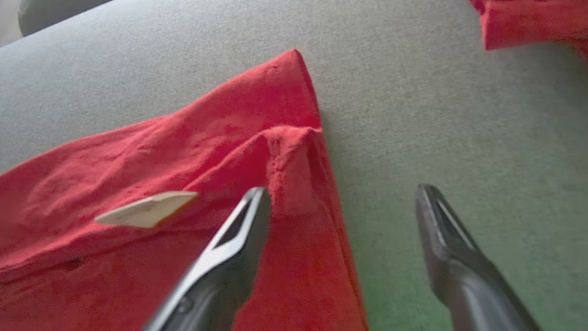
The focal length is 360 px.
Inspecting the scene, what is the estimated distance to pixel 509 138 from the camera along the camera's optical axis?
0.164m

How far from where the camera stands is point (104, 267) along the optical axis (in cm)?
18.6

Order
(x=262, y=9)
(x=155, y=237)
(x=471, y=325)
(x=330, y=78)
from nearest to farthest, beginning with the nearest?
(x=471, y=325) → (x=155, y=237) → (x=330, y=78) → (x=262, y=9)

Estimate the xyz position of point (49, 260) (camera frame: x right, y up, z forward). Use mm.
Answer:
(-116, -45, 190)

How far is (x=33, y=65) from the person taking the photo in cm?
35.4

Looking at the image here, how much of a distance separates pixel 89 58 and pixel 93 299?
0.219m

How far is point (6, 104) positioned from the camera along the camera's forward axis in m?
0.331

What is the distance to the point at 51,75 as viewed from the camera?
328 millimetres

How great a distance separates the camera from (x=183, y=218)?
0.571ft

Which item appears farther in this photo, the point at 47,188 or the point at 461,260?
the point at 47,188

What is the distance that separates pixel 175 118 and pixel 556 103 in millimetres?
197

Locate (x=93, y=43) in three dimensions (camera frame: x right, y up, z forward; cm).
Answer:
(-17.6, 10.8, 33.2)

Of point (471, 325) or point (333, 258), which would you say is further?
point (333, 258)

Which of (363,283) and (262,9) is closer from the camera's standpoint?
(363,283)

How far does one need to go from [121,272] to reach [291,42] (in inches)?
6.41

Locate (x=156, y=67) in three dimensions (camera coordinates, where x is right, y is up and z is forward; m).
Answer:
(-0.101, 0.073, 0.276)

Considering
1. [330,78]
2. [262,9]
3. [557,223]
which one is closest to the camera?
[557,223]

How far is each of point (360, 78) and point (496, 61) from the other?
7.5 cm

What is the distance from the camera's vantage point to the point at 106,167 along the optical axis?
0.692 ft

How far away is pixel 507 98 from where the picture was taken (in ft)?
0.565

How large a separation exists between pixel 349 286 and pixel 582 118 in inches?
5.29

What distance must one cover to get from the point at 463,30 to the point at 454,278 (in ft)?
0.570

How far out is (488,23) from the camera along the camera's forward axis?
0.136 m
